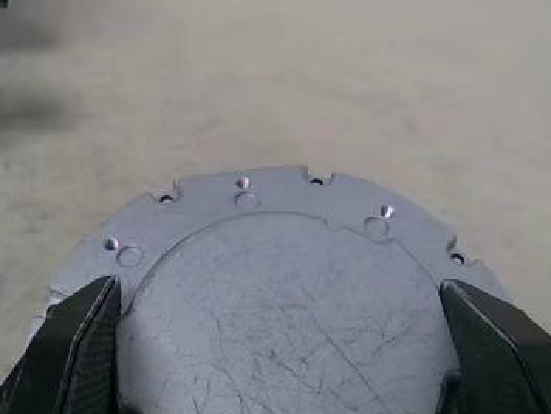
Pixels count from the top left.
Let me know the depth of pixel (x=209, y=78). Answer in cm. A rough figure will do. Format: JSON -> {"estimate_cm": 19}
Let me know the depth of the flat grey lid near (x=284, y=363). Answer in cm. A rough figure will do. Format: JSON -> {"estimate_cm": 10}
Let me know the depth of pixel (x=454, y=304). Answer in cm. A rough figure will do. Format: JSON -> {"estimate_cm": 10}
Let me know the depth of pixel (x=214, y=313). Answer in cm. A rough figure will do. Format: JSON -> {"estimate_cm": 10}
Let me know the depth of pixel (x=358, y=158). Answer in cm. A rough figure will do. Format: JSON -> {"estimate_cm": 17}
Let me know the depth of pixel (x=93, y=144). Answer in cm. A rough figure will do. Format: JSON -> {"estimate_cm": 17}
